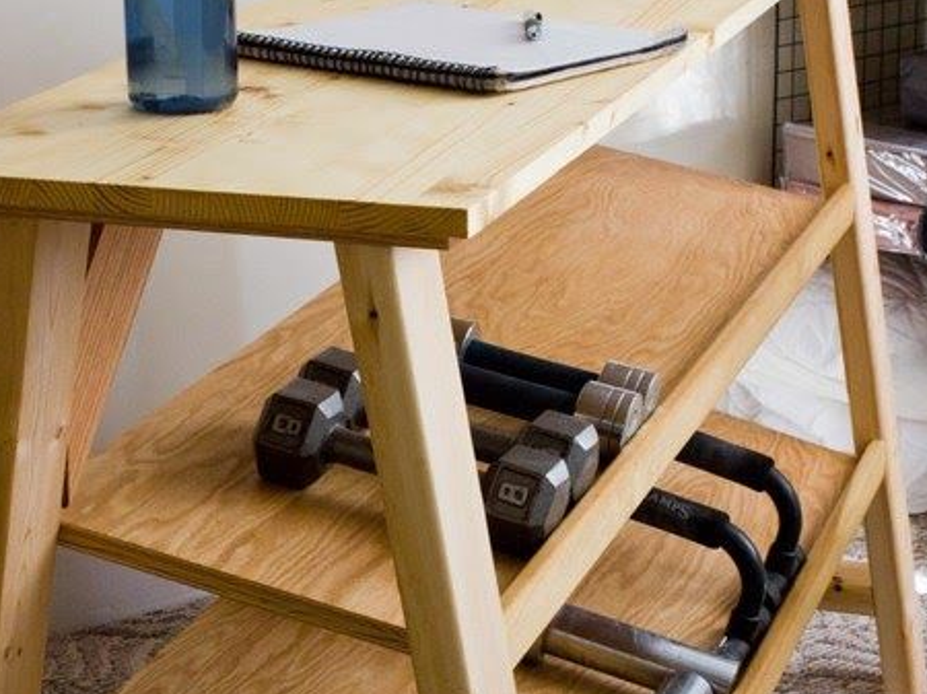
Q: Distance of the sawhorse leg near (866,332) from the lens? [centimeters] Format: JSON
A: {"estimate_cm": 288.7}
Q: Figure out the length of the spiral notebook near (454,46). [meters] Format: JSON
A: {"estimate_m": 0.304}
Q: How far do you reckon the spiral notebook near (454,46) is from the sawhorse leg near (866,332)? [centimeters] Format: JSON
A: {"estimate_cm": 84.9}
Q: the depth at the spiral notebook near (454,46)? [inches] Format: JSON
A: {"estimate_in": 84.9}
